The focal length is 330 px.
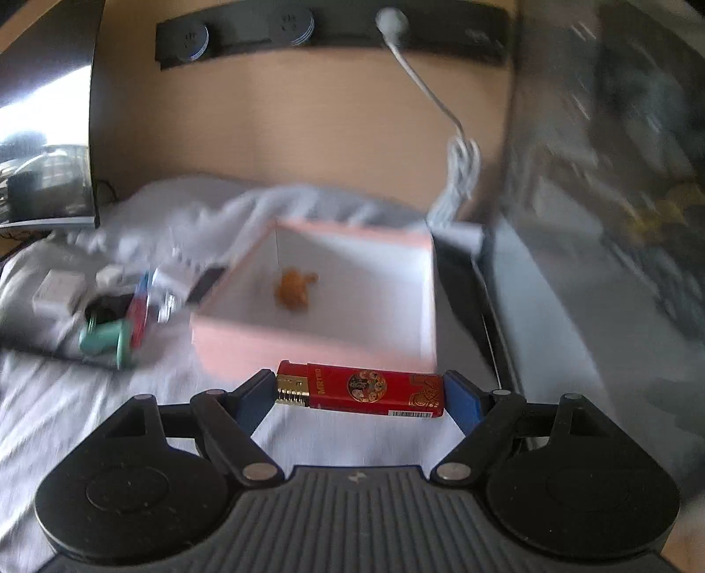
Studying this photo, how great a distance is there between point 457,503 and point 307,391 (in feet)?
0.275

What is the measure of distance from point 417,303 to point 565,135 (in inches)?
9.54

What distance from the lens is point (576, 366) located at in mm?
163

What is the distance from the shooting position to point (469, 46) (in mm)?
287

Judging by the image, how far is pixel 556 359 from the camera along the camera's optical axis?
18.7 centimetres

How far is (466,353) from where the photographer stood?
31.5 cm

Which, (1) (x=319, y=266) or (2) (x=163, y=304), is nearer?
(2) (x=163, y=304)

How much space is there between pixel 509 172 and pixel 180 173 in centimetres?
47.3

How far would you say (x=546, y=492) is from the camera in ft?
0.145

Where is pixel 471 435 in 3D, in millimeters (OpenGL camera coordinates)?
(27, -32, -70)

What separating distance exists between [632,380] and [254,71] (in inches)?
19.48

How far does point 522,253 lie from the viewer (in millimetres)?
271

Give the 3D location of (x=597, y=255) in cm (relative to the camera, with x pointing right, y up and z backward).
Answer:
(14.5, 2.7, -15.9)

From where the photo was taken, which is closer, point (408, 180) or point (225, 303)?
point (225, 303)

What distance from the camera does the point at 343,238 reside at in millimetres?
385

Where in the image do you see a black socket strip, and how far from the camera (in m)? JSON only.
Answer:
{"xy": [334, 31], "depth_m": 0.297}

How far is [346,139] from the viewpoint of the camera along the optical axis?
39.4cm

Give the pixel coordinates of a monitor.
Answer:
(44, 132)

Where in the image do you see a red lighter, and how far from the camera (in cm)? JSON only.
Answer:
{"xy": [359, 389], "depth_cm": 12.3}

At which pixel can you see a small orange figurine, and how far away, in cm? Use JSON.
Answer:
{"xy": [294, 289], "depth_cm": 35.1}

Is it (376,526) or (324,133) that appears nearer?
(376,526)
